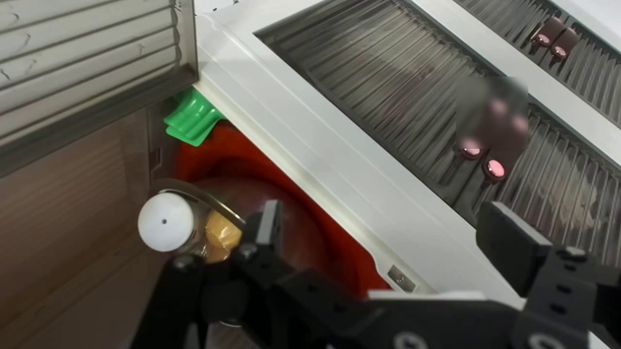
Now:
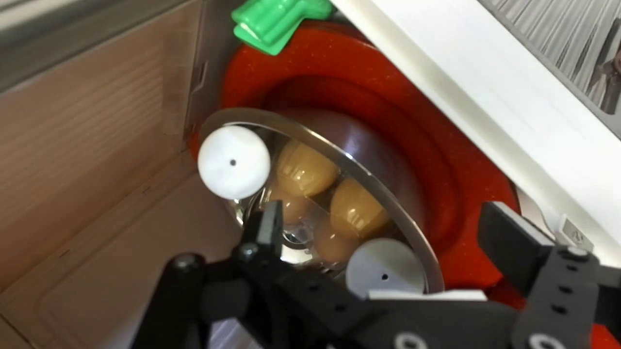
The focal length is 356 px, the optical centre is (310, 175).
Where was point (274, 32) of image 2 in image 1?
[194, 131]
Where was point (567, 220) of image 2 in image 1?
[394, 266]
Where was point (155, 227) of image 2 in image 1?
[123, 285]
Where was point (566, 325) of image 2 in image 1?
on the gripper
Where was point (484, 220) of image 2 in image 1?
on the gripper
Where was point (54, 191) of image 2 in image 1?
[31, 253]
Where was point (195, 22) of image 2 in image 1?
[145, 122]
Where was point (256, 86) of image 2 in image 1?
[200, 165]
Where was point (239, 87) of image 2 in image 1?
[188, 166]
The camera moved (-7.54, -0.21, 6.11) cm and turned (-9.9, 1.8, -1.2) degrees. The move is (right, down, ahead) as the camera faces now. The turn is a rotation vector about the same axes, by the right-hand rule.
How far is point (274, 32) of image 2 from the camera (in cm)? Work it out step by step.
Match in image 1: (194, 131)
Lens distortion: small
Corrected for the turn = (194, 131) rotated by (9.9, -1.8, 1.2) degrees = (178, 63)
Parallax in x = 178 - 274 = -96 px
Pixels from centre = 178 - 310 = -132 px
Depth = (focal length · move right - pixels from centre · move ahead) / parallax = (356 · (-7.54) - (-132) · 6.11) / (-96) = (-2684.24 - (-806.52)) / (-96) = -1877.72 / (-96) = 19.6 cm
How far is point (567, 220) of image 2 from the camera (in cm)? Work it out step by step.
Match in image 1: (394, 266)
Lens distortion: small
Corrected for the turn = (394, 266) rotated by (9.9, -1.8, 1.2) degrees = (379, 204)
Parallax in x = 379 - 567 = -188 px
Pixels from centre = 379 - 310 = 69 px
Depth = (focal length · move right - pixels from centre · move ahead) / parallax = (356 · (-7.54) - 69 · 6.11) / (-188) = (-2684.24 - 421.59) / (-188) = -3105.83 / (-188) = 16.5 cm
